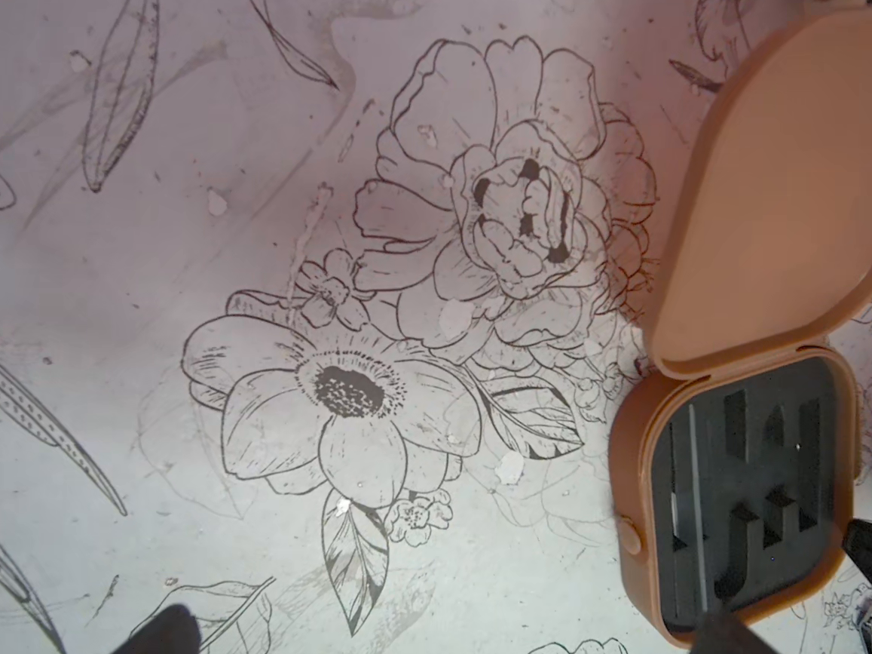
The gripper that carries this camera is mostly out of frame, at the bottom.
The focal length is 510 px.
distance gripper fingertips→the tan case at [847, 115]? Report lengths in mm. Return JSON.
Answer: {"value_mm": 171}
